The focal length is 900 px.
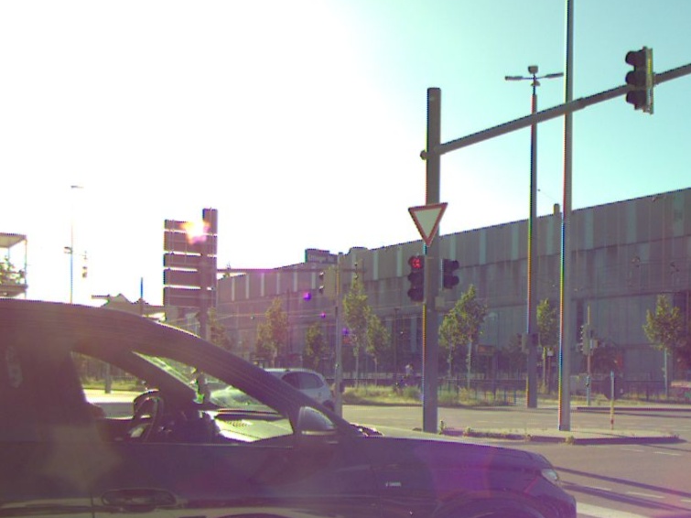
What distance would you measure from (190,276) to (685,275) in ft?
178

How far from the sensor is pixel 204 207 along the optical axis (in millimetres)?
34007

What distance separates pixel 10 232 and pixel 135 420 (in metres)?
48.1

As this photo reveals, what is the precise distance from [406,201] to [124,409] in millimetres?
12342

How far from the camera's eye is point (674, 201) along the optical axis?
7707cm

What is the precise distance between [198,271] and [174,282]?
942mm

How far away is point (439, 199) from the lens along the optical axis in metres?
16.3

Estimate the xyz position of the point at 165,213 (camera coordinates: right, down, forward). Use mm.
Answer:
(-6501, -1505, 33269)

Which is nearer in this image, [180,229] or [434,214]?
[434,214]

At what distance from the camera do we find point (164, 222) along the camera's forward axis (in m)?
33.3

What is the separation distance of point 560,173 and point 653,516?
41.2 ft

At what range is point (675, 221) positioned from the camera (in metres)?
77.0

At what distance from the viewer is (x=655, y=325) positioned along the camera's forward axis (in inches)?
2085

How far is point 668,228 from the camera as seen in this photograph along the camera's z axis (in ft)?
255

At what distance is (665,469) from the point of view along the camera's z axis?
460 inches

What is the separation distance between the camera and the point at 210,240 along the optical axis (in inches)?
1333

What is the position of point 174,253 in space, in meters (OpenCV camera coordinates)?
(-6.19, -0.16, 33.21)

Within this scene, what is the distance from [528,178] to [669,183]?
137ft

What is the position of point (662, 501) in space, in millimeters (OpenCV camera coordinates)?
(3302, 2434, 9061)
